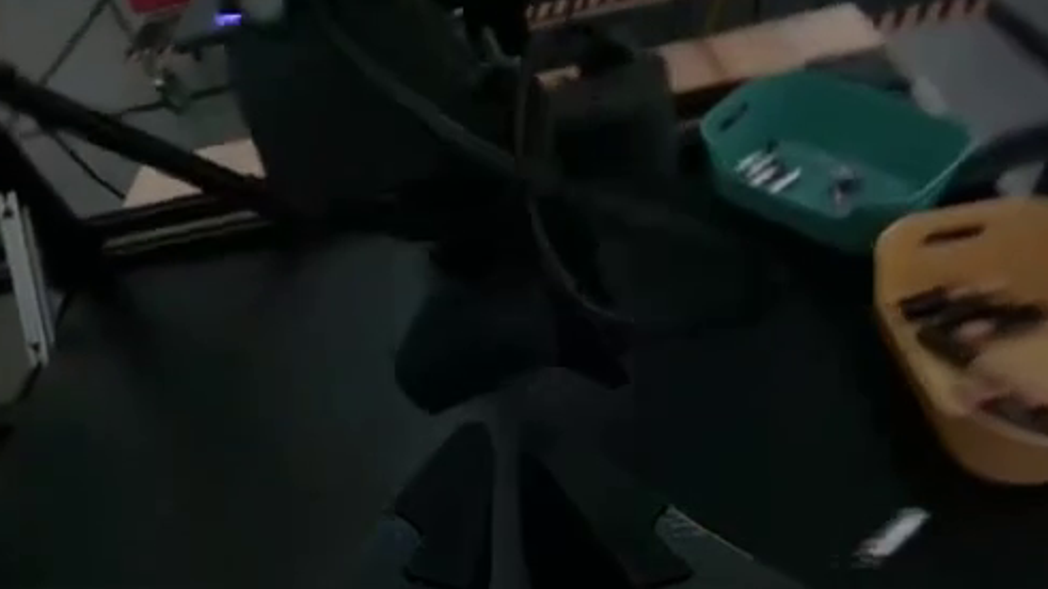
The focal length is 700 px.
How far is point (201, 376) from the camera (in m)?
0.539
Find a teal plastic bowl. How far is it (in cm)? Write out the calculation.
Position in the image: (839, 129)
Edge pixels: (715, 106), (935, 201)
Span in the image = sqrt((935 - 715)**2 + (201 - 106)**2) = 240 px
True span ~ 16.2 cm
Depth = focal length * true span / span in the image = 700 * 16.2 / 240 = 47.2 cm
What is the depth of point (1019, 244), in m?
0.395
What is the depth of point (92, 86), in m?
2.942
